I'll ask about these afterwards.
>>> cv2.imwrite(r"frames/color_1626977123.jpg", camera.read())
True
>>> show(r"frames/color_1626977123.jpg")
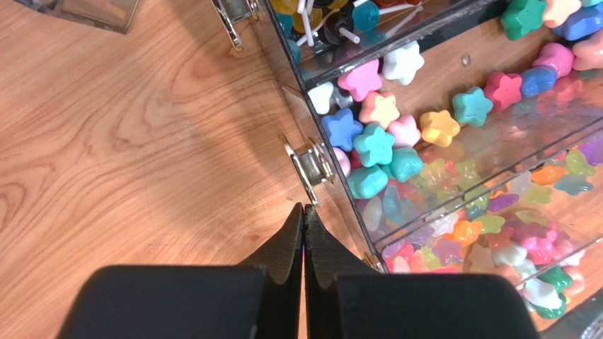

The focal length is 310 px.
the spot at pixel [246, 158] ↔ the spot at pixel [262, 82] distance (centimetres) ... 4
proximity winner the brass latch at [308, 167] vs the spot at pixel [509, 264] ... brass latch at [308, 167]
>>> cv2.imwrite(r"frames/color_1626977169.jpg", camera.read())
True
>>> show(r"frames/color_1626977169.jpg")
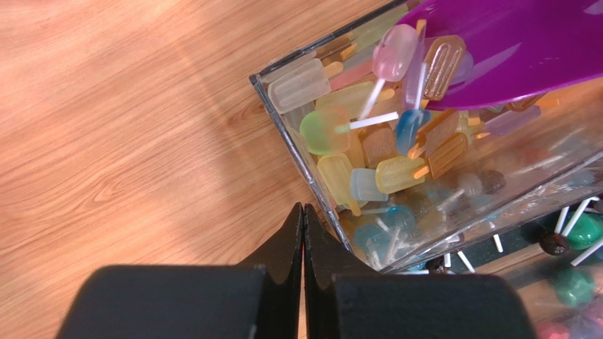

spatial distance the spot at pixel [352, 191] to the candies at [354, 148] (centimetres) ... 2
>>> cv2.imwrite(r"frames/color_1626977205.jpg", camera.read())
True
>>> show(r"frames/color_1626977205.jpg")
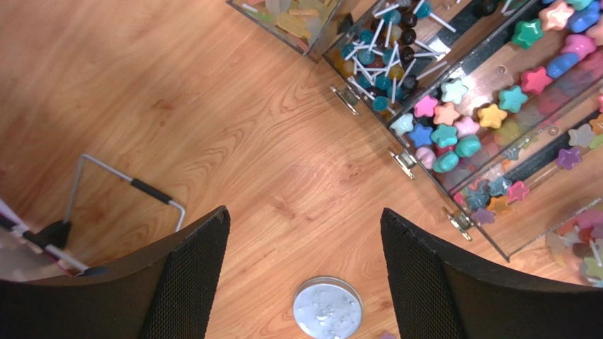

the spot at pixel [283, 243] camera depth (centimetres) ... 37
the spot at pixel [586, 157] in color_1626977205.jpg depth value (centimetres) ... 29
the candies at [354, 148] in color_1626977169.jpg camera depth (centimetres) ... 14
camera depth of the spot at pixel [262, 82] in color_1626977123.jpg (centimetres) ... 17
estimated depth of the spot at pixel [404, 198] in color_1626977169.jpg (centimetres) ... 16
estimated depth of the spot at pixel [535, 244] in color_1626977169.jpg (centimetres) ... 19
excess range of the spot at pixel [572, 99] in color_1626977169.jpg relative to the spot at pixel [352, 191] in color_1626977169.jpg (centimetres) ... 2
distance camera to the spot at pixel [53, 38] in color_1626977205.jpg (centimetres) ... 35
